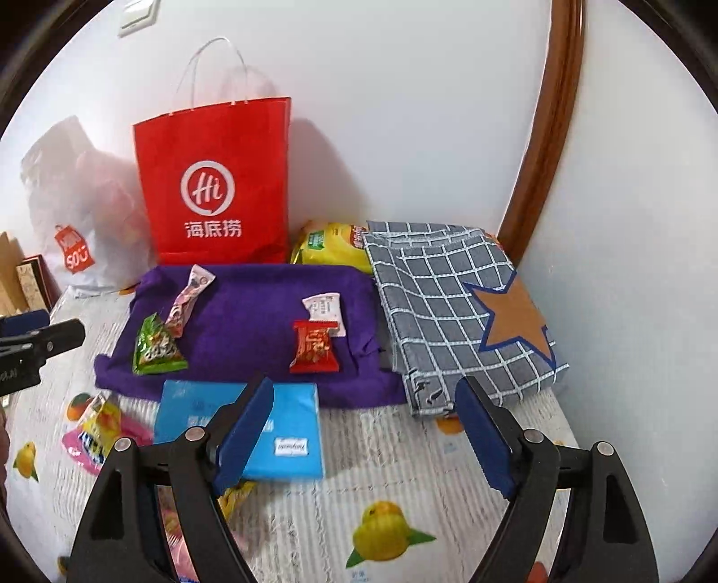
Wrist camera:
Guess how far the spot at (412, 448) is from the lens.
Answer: approx. 0.260 m
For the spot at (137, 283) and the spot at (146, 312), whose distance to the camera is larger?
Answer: the spot at (137, 283)
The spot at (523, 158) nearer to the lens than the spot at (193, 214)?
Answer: no
